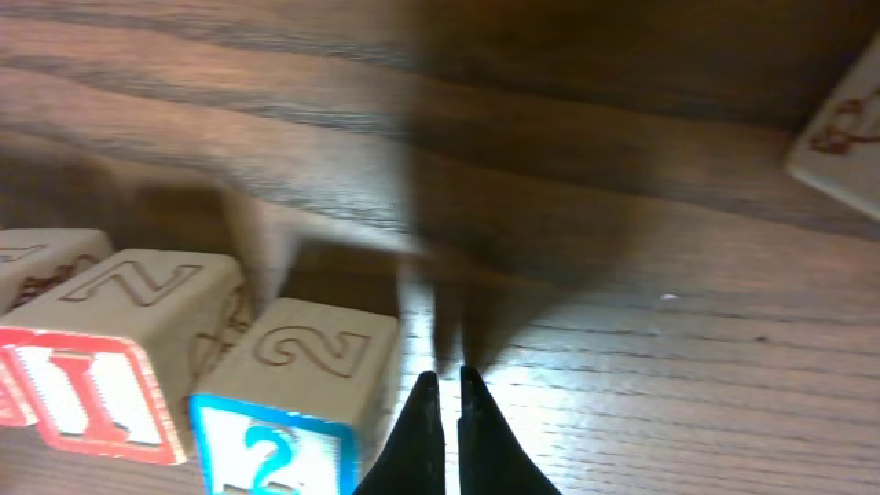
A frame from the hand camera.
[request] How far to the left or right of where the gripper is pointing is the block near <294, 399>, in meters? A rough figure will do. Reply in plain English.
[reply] The lateral move that lines the hand up with the block near <294, 399> is 0.02m to the left.
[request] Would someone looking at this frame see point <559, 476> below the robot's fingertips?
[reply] Yes.
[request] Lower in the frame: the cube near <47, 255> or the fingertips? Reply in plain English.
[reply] The fingertips are lower in the frame.
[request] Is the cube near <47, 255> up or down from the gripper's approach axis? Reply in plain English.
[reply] For pointing at the cube near <47, 255>, the required vertical shift in the tool frame is up.
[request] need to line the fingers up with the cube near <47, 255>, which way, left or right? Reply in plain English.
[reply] To reach the cube near <47, 255>, the hand has to go left.
